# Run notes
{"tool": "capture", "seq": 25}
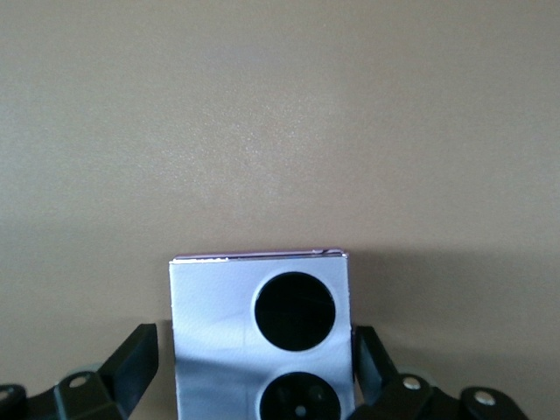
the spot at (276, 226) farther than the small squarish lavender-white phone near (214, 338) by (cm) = 2.3
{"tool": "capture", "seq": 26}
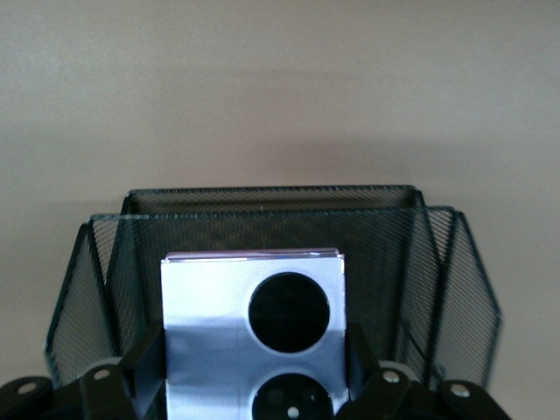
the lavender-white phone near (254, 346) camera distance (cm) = 14.0
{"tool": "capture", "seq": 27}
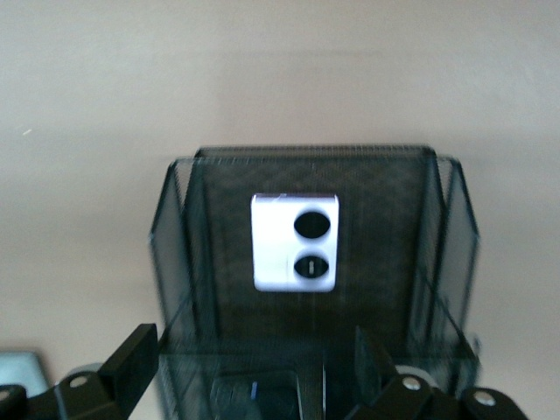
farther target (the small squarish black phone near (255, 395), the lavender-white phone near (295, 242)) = lavender-white phone
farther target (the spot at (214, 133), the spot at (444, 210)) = spot at (214, 133)
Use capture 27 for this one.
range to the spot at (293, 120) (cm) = 34.4
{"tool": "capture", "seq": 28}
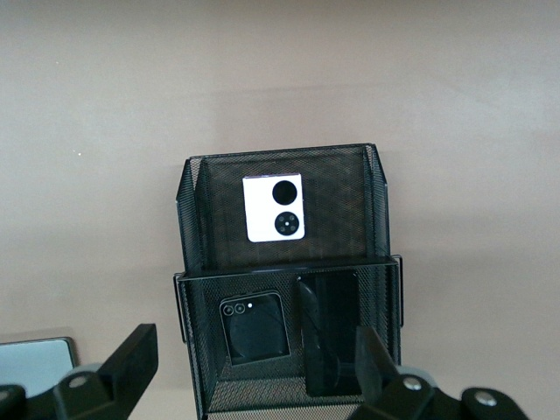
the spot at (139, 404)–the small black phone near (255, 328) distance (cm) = 33.5
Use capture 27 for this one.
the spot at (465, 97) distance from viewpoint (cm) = 32.7
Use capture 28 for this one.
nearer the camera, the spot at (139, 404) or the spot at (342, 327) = spot at (342, 327)
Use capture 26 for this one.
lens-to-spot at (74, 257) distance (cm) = 19.0
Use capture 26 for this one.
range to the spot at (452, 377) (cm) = 23.5
